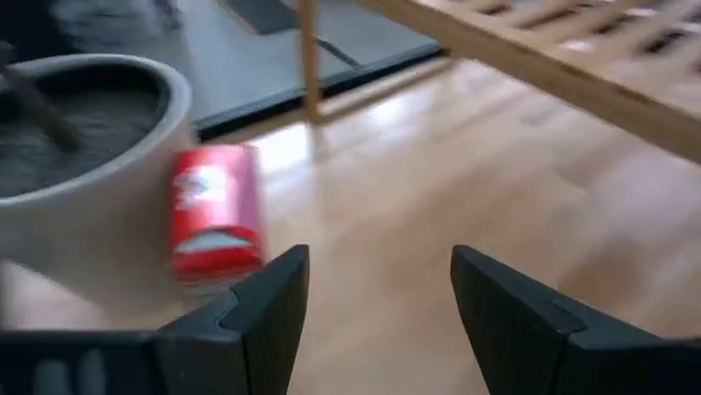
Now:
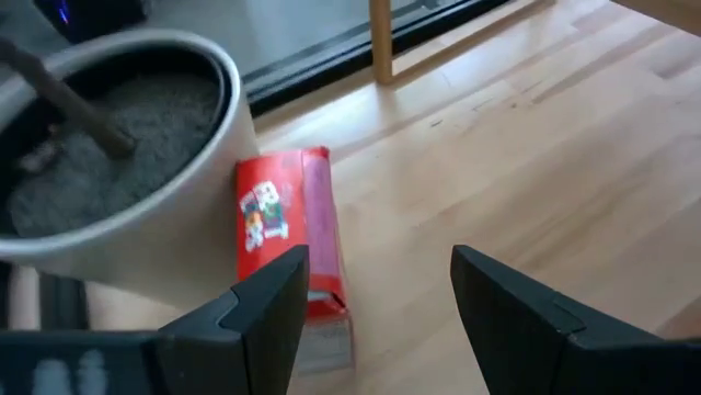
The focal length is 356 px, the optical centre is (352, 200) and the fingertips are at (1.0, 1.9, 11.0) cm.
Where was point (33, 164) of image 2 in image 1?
out of view
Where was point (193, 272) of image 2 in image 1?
[124, 257]
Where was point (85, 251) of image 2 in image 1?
[16, 216]
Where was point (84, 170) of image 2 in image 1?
[30, 161]
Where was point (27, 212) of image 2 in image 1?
out of view
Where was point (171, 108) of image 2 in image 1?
[118, 114]
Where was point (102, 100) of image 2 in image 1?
[51, 106]
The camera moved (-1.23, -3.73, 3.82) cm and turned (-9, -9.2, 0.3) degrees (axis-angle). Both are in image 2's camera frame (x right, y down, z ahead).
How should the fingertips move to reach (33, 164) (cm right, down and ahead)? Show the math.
In image 1: out of view, so can't triangulate
Depth by eye ≈ 16.2 cm
Right of the camera ≈ -14.7 cm
Down from the camera ≈ -1.7 cm
Offset = (right, down, depth) - fingertips = (-14.7, -1.7, 16.2) - (1.0, 1.9, 11.0) = (-15.7, -3.6, 5.2) cm
Between the fingers? no
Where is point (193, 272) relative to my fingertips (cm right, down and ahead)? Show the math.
In image 1: (124, 257)
Lens distortion: small
With the camera's turn undone = (124, 257) rotated by (9, 9.2, -0.3) degrees = (200, 199)
Parallax in y = 199 - 272 = -73 px
Pixels from centre = 199 - 200 = -1 px
Depth = (focal length * move down - pixels from centre * move ahead) / parallax = (356 * (-3.73) - (-1) * 3.82) / (-73) = (-1327.88 - (-3.82)) / (-73) = -1324.06 / (-73) = 18.1 cm
Right of the camera = (x - centre x) * depth / focal length = (193 - 352) * 18.1 / 356 = -8.1 cm
Down from the camera = (y - centre y) * depth / focal length = (272 - 200) * 18.1 / 356 = 3.7 cm
Offset = (right, down, depth) - fingertips = (-8.1, 3.7, 18.1) - (1.0, 1.9, 11.0) = (-9.1, 1.8, 7.1) cm
Between the fingers? no
